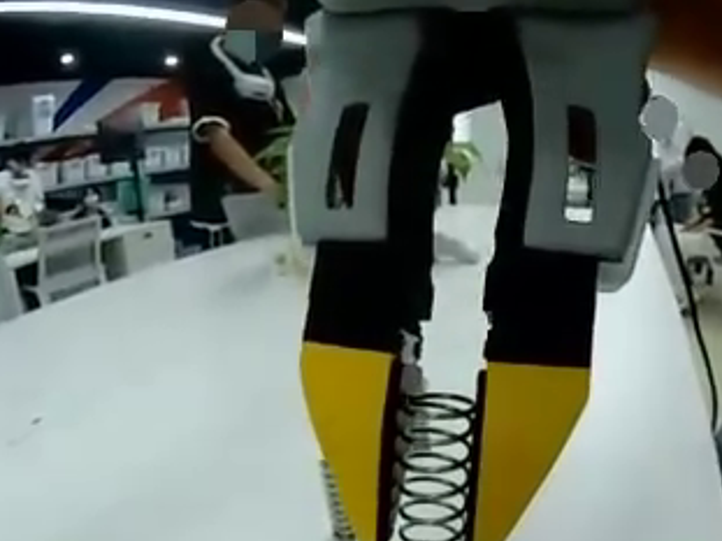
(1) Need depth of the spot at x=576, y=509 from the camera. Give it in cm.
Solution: Roughly 24.1 cm
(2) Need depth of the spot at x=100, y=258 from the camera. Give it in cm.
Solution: Roughly 299.2 cm
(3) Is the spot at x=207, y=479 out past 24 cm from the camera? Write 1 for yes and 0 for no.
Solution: 1
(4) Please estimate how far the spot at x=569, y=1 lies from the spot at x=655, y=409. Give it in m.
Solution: Roughly 0.352 m
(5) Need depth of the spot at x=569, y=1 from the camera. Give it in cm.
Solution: Roughly 9.4 cm
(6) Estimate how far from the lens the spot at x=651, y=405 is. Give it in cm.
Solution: Roughly 34.2 cm
